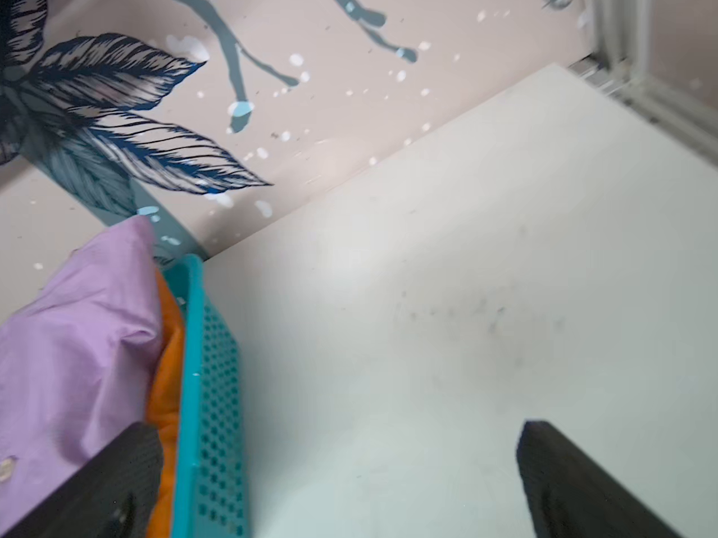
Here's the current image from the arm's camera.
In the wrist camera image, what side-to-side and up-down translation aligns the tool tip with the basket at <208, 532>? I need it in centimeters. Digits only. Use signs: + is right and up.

(-8, -18)

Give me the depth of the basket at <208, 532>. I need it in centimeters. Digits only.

23

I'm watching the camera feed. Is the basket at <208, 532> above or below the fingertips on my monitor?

below

